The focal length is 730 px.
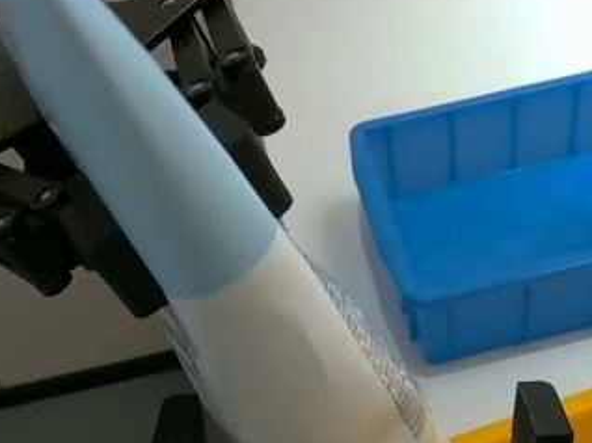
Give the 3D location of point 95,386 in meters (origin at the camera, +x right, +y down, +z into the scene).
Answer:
(-0.366, 0.303, 1.331)

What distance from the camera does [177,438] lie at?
0.521 feet

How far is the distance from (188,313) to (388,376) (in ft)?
0.18

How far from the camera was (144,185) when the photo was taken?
105mm

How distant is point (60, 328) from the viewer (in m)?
1.23

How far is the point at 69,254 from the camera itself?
5.93 inches

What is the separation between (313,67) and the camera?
738 mm

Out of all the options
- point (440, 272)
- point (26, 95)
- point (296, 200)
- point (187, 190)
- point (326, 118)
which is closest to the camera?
point (187, 190)

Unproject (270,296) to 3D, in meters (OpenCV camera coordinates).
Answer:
(-0.004, 0.013, 0.124)

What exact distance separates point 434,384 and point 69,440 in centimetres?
98.9

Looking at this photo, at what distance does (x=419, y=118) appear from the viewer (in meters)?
0.52

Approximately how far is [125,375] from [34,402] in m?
0.18

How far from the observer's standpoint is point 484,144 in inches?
21.42

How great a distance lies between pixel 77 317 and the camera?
1.22 m

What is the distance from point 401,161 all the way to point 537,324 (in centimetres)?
16.8

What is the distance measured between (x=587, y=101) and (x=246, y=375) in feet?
1.54

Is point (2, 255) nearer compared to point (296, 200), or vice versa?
point (2, 255)

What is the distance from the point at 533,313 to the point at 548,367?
3.6 cm

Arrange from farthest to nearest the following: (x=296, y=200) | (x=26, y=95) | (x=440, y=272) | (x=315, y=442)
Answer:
1. (x=296, y=200)
2. (x=440, y=272)
3. (x=26, y=95)
4. (x=315, y=442)

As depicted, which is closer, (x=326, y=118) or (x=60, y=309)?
(x=326, y=118)

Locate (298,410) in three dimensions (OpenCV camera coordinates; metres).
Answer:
(0.001, 0.037, 0.139)

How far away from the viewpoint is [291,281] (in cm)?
12.6

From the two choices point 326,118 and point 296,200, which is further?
point 326,118
